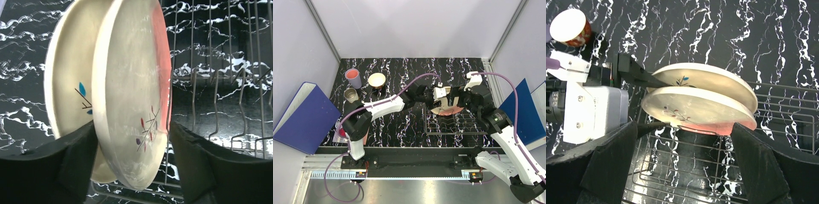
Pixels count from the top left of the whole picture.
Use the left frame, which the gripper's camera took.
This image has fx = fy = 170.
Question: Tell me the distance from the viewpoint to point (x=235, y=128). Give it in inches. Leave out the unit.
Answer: 10.3

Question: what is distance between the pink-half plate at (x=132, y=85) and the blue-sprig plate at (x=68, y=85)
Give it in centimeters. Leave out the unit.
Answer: 5.2

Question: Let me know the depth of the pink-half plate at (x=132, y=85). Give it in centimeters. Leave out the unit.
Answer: 14.6

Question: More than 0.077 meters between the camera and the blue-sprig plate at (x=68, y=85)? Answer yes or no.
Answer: yes

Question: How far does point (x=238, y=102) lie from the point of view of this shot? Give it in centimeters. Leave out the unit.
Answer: 26.9

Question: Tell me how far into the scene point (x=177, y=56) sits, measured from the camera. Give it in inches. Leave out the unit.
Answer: 12.4

